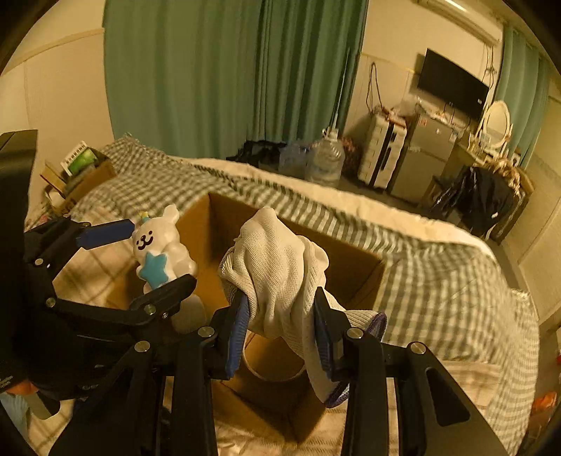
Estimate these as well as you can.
Find the depth of the spot at x=379, y=133. Measure in cm. Digits only.
Answer: 140.0
From the viewpoint of this shot, is the spot at x=295, y=200 under 34 cm away? (Y/N)
Answer: N.
Judging from the image, how far is the spot at x=411, y=333 from the spot at x=437, y=138? Measure in cm. Digits only.
Answer: 177.1
For the spot at x=327, y=59 and the spot at x=411, y=333, which is farther from the camera?
Answer: spot at x=327, y=59
What is the Euclidean distance between the spot at x=295, y=200 and the spot at x=327, y=59? Measure in cm. Digits only.
Answer: 192.5
Find the depth of the spot at x=213, y=265. Measure in cm. Digits only.
Answer: 30.7
So which is further, the spot at x=437, y=138 or the spot at x=237, y=202?
Answer: spot at x=437, y=138
